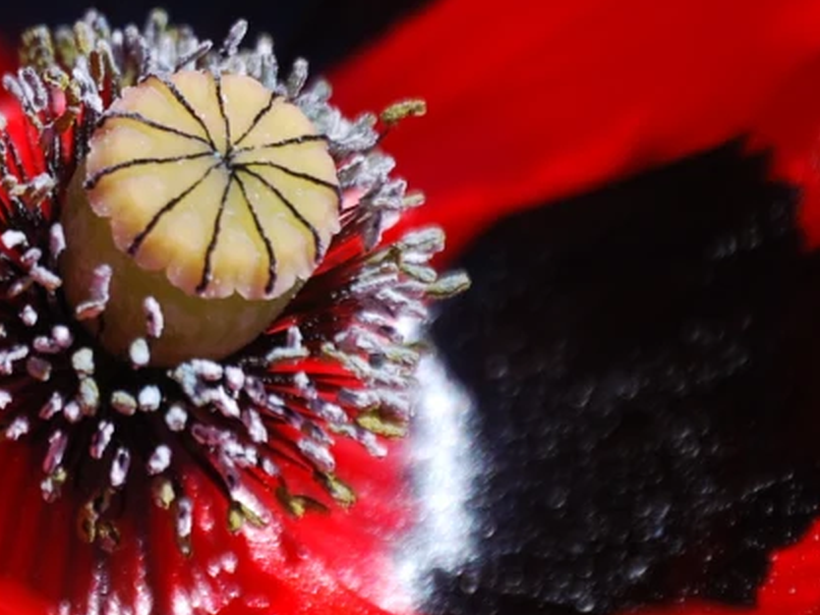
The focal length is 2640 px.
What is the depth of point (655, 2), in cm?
13.7
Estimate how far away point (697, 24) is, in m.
0.135
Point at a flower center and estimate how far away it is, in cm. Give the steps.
Location: (195, 217)
Endpoints: (113, 350), (270, 91)
Size in pixels = sqrt((270 - 113)^2 + (350 - 91)^2) = 303 px
True size: about 1.4 cm
Depth = focal length * true size / size in pixels = 2640 * 1.4 / 303 = 12.2 cm
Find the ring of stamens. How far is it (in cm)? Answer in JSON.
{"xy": [136, 393], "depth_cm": 12.6}
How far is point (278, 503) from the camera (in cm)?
12.9
